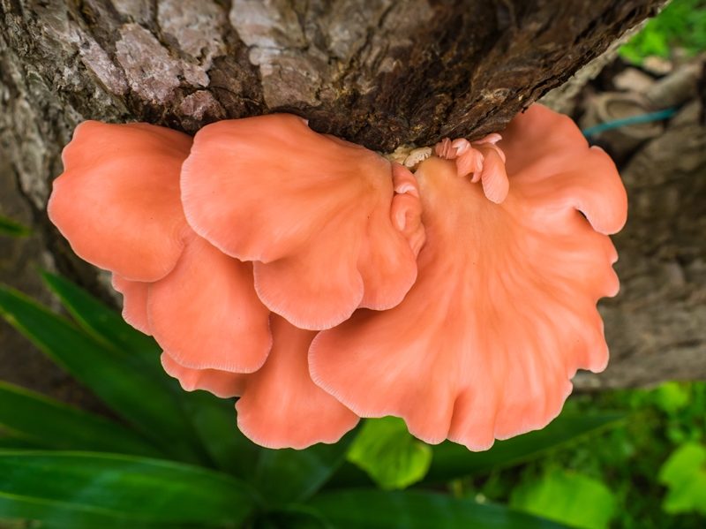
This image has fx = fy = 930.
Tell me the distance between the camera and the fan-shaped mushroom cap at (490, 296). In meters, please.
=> 0.303 m
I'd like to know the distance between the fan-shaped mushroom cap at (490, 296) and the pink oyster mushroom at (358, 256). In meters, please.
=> 0.047 m
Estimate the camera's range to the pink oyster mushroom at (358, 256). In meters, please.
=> 0.290 m
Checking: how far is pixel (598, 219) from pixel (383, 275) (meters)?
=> 0.080 m
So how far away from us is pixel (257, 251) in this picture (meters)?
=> 0.281 m
